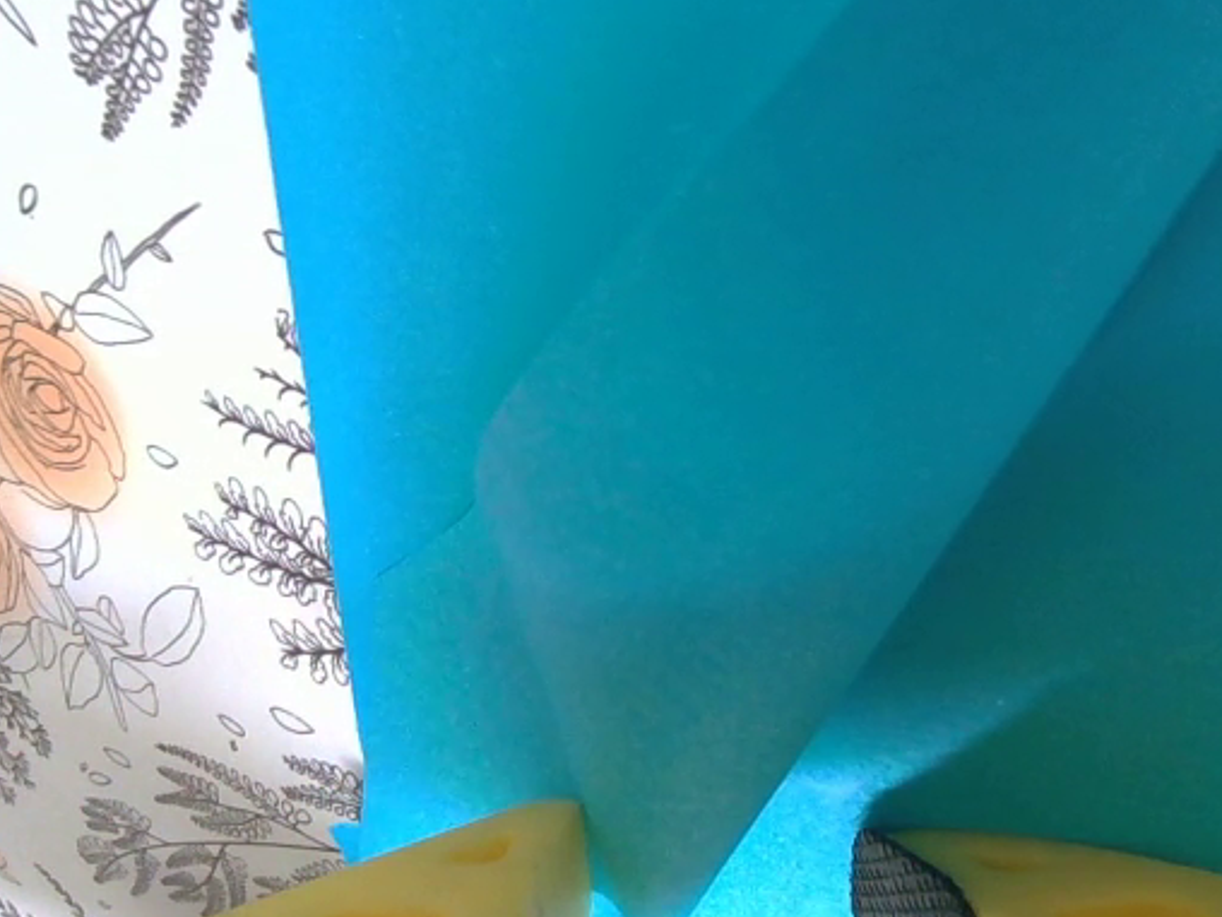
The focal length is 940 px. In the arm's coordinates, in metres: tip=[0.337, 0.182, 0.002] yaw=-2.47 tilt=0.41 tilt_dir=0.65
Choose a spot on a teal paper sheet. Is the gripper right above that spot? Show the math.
Teal paper sheet: at (708, 258)
Going straight down, the gripper lands at: (757, 838)
Error right in the picture ≈ -0.003 m
Error up in the picture ≈ 0.057 m
Picture right, in the arm's axes = (cos(yaw), sin(yaw)) = (cos(-2.47), sin(-2.47)) = (-0.783, -0.622)
Picture up, in the arm's axes = (-sin(yaw), cos(yaw)) = (0.622, -0.783)
Move = error right × picture right + error up × picture up = -0.003 × (-0.783, -0.622) + 0.057 × (0.622, -0.783) = (0.038, -0.043) m
Target = tip + move = (0.337, 0.182) + (0.038, -0.043) = (0.375, 0.139) m
Distance to move = √(0.038² + (-0.043)²) = 0.057 m
Lined up (within 0.02 m)? 0.057 ≥ 0.02, so no
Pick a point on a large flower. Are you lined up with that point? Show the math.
Large flower: at (42, 427)
Going straight down, the gripper lands at: (757, 838)
Error right in the picture ≈ -0.097 m
Error up in the picture ≈ 0.030 m
Picture right, in the arm's axes = (cos(yaw), sin(yaw)) = (cos(-2.47), sin(-2.47)) = (-0.783, -0.622)
Picture up, in the arm's axes = (-sin(yaw), cos(yaw)) = (0.622, -0.783)
Move = error right × picture right + error up × picture up = -0.097 × (-0.783, -0.622) + 0.030 × (0.622, -0.783) = (0.095, 0.037) m
Target = tip + move = (0.337, 0.182) + (0.095, 0.037) = (0.432, 0.219) m
Distance to move = √(0.095² + 0.037²) = 0.102 m
Lined up (within 0.02 m)? 0.102 ≥ 0.02, so no
